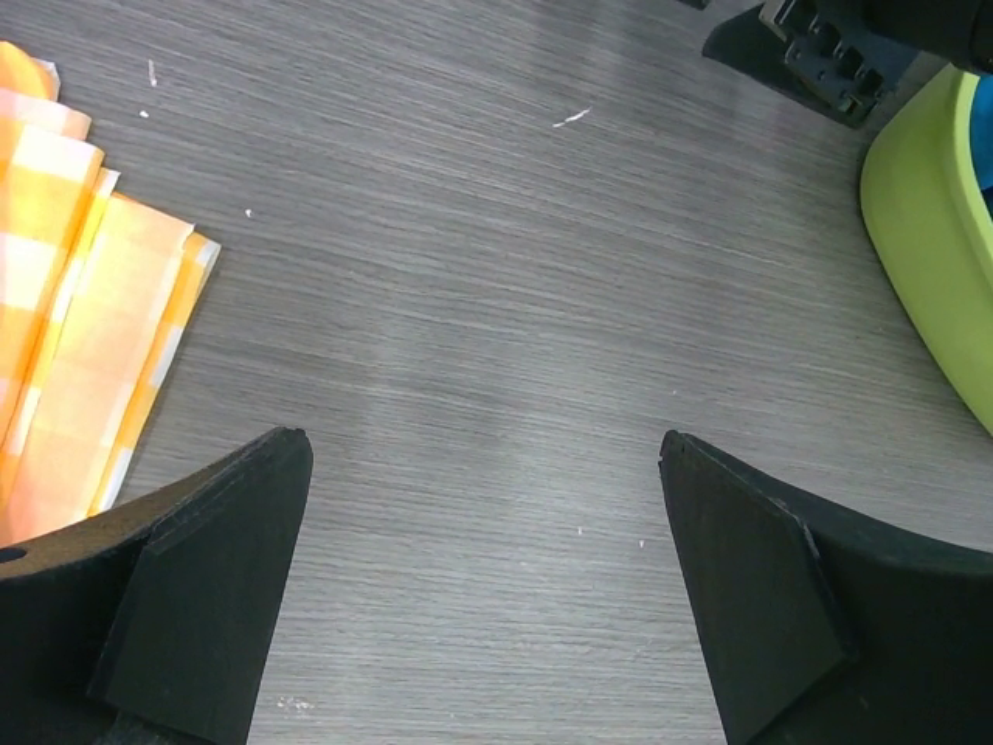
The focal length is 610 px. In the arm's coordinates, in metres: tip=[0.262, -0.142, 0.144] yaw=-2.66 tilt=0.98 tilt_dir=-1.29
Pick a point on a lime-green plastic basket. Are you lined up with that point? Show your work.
Lime-green plastic basket: at (925, 213)
Where the gripper would land if lowered vertically: (404, 436)
Gap right in the image: about 0.241 m
Gap up in the image: about 0.107 m
Image right, in the arm's axes = (cos(yaw), sin(yaw)) = (cos(-2.66), sin(-2.66)) = (-0.886, -0.463)
Image up, in the arm's axes = (-sin(yaw), cos(yaw)) = (0.463, -0.886)
Move = gap right * image right + gap up * image up = 0.241 * (-0.886, -0.463) + 0.107 * (0.463, -0.886) = (-0.164, -0.206) m
Goal = tip + move = (0.262, -0.142) + (-0.164, -0.206) = (0.098, -0.348) m
Distance to move = sqrt((-0.164)^2 + (-0.206)^2) = 0.263 m
Lined up (within 0.02 m)? 0.263 >= 0.02, so no
